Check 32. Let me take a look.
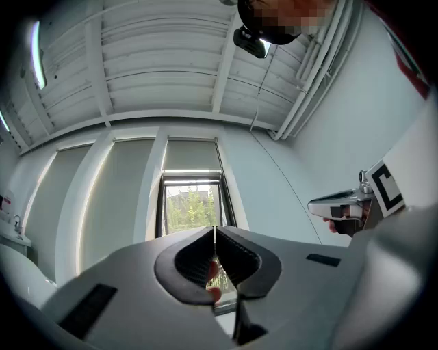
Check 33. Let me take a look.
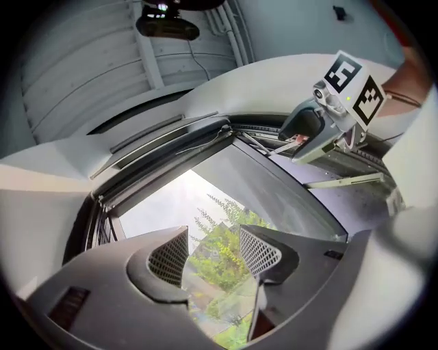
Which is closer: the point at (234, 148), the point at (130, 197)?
The point at (130, 197) is the nearer one.
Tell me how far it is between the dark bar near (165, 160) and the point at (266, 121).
It comes to 44.1 cm.
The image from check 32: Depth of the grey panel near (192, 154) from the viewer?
136.1 cm, roughly.
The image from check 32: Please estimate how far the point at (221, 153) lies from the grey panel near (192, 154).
Best guess: 40.0 cm.
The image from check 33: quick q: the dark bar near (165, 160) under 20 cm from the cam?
no
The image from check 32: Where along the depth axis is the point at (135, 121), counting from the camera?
Somewhere near 123.9 cm.
